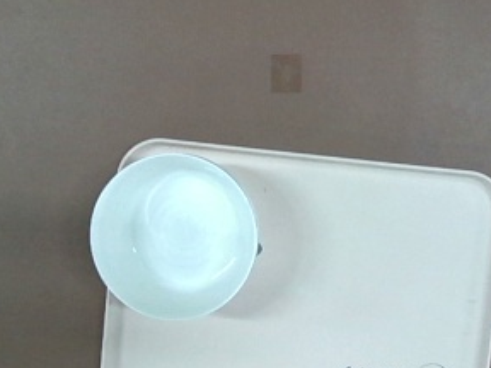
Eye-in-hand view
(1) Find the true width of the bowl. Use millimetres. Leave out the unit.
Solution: 118
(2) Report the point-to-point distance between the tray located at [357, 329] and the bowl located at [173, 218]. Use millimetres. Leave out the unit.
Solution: 169
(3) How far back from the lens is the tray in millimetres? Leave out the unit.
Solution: 525
